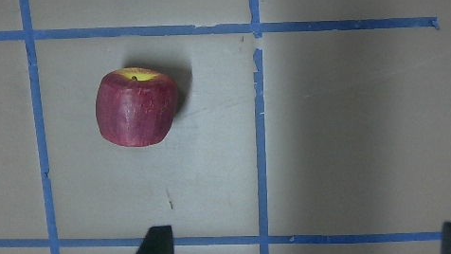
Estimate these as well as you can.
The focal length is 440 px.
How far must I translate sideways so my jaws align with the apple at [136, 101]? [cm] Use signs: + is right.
-13.6

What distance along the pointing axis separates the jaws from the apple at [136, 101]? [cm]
24.1

